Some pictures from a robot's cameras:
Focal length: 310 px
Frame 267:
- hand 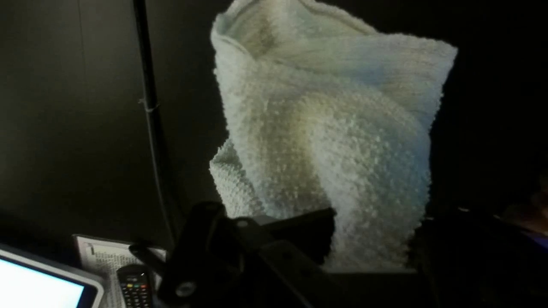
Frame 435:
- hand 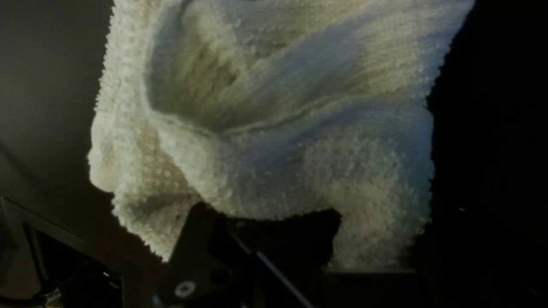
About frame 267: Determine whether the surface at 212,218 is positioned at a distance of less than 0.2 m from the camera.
Yep.
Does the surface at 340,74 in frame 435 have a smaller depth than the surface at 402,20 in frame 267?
Yep.
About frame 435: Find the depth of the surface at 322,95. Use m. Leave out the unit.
0.110
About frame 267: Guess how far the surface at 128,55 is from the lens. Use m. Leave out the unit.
0.322
